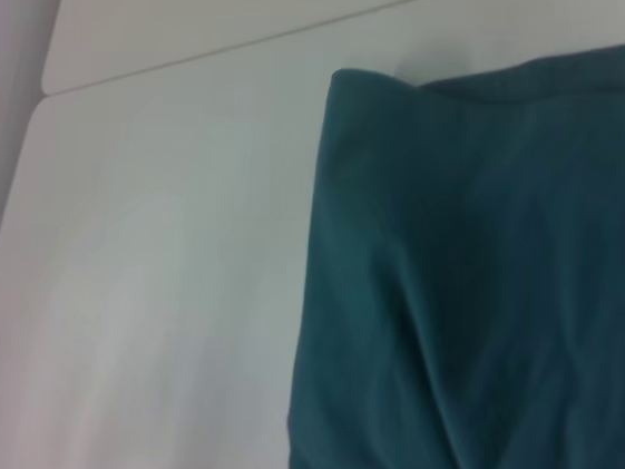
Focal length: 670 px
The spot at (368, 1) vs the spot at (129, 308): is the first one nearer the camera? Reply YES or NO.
YES
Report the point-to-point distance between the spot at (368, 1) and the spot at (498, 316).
approx. 8.8 inches
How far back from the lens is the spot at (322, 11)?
approx. 17.9 inches
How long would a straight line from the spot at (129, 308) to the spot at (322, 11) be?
approx. 10.1 inches
